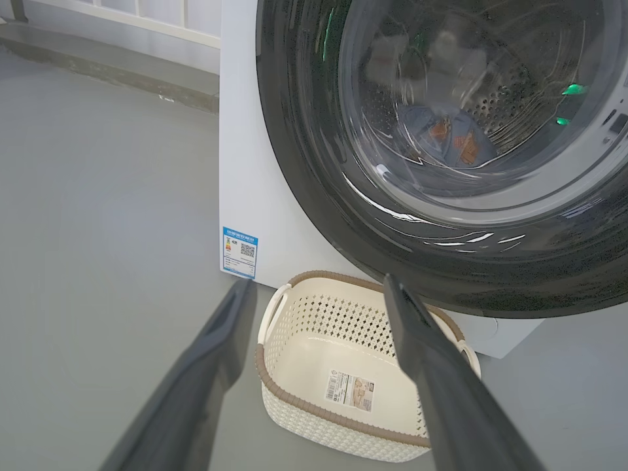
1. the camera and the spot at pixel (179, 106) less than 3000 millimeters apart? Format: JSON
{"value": true}
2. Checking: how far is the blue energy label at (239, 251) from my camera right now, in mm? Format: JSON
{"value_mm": 589}
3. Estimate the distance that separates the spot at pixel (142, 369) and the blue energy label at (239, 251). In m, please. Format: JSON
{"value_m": 0.232}
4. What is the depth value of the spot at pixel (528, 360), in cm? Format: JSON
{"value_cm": 62.1}
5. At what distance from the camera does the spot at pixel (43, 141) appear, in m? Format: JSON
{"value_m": 0.846}
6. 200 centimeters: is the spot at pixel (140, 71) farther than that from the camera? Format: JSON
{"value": false}
